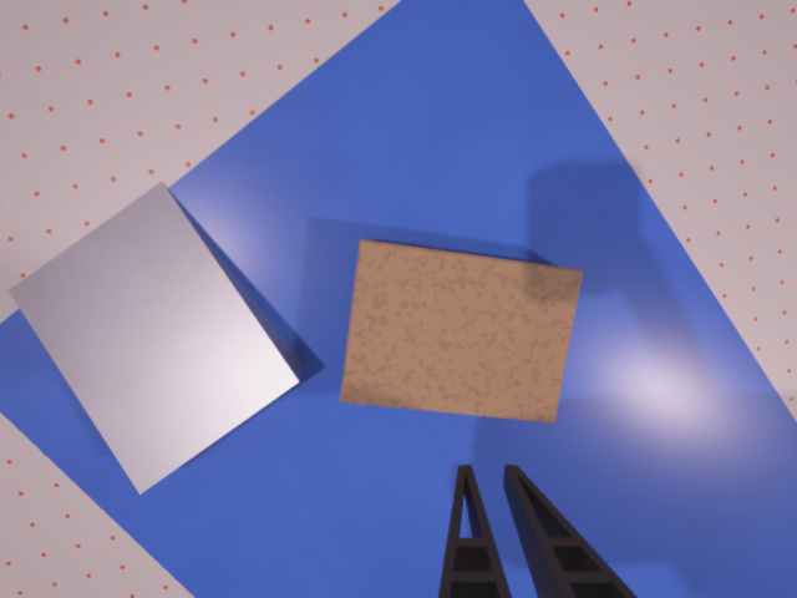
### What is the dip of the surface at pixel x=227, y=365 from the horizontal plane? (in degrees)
12 degrees

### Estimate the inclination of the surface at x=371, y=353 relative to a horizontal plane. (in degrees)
0 degrees

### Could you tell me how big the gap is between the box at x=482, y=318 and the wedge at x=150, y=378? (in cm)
1.4 centimeters

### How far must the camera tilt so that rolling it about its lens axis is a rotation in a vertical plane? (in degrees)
81 degrees

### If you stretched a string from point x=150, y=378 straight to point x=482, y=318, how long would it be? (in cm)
10.9 centimeters

